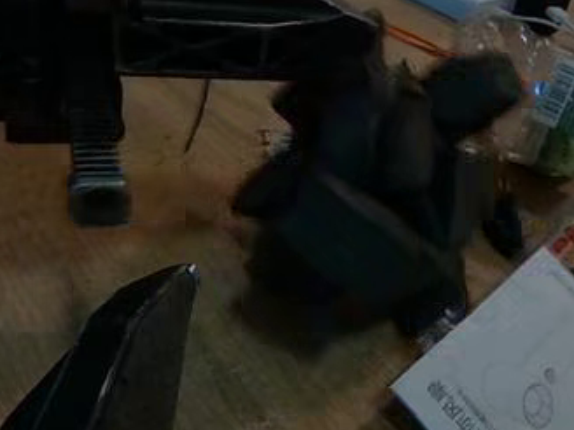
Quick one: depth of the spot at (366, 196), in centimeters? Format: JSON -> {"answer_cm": 20.9}
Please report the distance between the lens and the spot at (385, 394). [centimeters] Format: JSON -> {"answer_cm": 22.7}
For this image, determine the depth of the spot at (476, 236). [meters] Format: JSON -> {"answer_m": 0.300}
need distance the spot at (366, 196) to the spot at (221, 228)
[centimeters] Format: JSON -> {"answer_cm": 8.9}
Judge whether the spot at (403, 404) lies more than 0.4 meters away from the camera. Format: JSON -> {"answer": false}
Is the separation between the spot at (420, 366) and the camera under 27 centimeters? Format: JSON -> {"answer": true}
